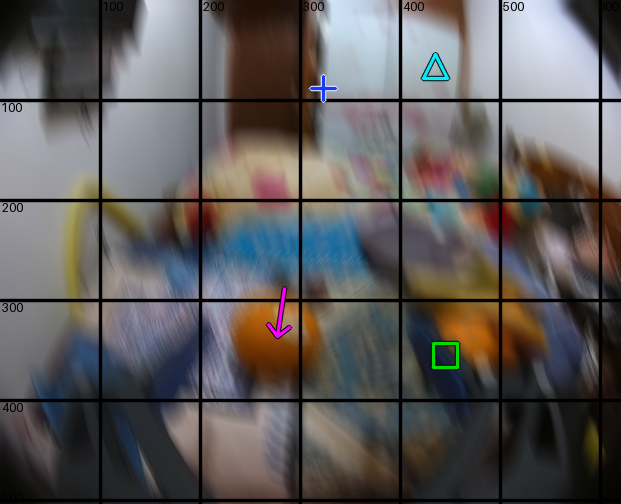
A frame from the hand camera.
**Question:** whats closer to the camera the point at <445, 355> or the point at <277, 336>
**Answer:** Closer: the point at <445, 355>

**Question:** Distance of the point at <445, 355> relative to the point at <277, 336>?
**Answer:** Around 10.1cm, point to point.

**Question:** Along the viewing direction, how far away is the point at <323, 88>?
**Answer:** About 173.9cm from the camera.

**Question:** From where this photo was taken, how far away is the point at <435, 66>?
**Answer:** The depth is 150.4cm.

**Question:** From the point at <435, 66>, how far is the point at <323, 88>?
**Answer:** Straight line: 113.3cm.

